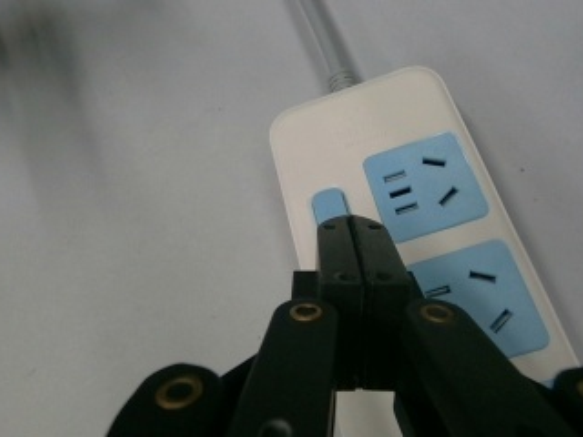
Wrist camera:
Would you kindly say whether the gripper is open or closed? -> The gripper is closed, with its fingers together.
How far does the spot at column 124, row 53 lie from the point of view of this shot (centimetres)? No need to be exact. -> 24 cm
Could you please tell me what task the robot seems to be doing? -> Pressing a power strip's switch
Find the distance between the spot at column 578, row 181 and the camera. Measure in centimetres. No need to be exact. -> 15 cm
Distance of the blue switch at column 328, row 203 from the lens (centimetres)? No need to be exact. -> 14 cm
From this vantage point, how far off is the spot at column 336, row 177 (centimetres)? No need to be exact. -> 14 cm
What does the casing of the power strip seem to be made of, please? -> The casing seems to be made of plastic.
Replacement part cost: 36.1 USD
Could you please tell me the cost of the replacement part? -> 36.1 USD
